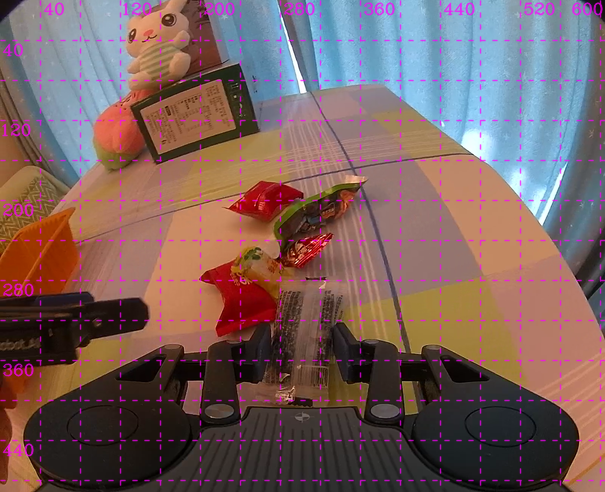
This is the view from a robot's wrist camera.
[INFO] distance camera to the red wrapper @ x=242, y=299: 19.1 centimetres
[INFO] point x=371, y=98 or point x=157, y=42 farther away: point x=371, y=98
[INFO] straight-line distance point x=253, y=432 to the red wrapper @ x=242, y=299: 14.5 centimetres
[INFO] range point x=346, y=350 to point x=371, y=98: 53.3 centimetres
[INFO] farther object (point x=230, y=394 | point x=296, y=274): point x=296, y=274
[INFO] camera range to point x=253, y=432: 5.0 centimetres
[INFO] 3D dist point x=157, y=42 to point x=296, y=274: 45.7 centimetres
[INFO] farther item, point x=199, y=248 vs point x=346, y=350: point x=199, y=248
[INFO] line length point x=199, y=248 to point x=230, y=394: 22.9 centimetres
